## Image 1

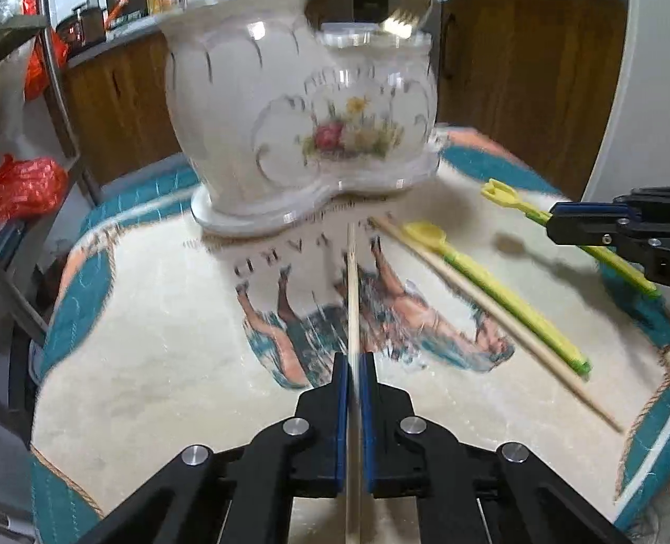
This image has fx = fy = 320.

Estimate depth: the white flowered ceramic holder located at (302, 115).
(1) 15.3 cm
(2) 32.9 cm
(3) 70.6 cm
(1) 15.3 cm
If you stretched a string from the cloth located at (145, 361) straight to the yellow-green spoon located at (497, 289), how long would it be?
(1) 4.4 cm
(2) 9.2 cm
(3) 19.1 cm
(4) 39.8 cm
(3) 19.1 cm
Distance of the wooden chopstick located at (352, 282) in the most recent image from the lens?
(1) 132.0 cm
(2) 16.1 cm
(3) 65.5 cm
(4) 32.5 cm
(2) 16.1 cm
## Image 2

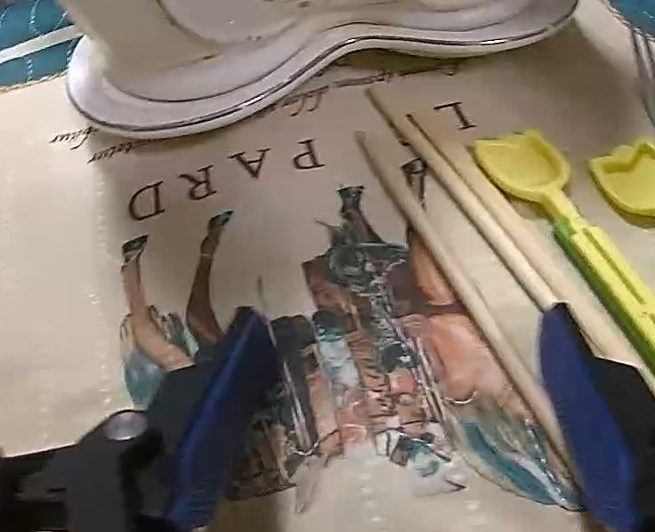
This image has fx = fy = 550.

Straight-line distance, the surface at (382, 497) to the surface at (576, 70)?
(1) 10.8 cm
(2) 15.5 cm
(2) 15.5 cm
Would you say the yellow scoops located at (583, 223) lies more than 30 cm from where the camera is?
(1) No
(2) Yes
(1) No
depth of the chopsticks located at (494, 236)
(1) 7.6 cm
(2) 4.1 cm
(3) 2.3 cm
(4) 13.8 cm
(4) 13.8 cm
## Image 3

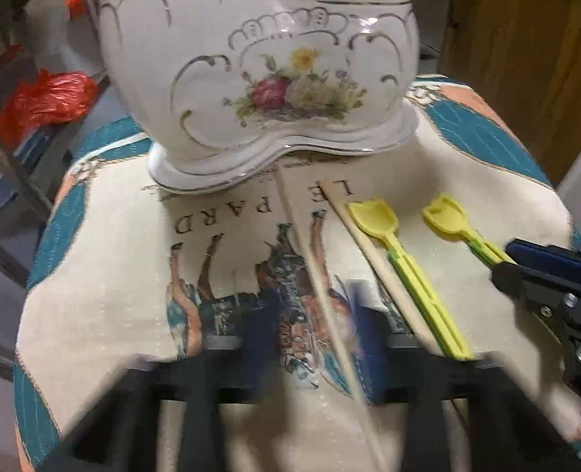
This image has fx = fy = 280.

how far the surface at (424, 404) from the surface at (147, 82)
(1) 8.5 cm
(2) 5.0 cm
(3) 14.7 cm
(3) 14.7 cm
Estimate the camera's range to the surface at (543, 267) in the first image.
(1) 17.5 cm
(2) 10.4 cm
(1) 17.5 cm
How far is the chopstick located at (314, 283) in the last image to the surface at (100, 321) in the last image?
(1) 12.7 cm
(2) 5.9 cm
(1) 12.7 cm
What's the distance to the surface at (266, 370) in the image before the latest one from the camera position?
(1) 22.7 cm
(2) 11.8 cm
(2) 11.8 cm
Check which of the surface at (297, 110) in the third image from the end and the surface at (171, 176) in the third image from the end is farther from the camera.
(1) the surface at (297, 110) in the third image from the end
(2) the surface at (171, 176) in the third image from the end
(2) the surface at (171, 176) in the third image from the end
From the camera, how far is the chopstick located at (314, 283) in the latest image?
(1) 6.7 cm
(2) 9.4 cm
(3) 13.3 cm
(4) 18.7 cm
(3) 13.3 cm
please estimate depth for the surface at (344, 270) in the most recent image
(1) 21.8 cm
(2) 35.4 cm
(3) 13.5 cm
(3) 13.5 cm
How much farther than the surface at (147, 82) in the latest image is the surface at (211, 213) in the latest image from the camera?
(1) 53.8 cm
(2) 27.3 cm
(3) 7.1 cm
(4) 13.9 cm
(3) 7.1 cm
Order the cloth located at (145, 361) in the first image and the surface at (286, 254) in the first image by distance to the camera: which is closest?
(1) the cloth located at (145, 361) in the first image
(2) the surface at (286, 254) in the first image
(1) the cloth located at (145, 361) in the first image
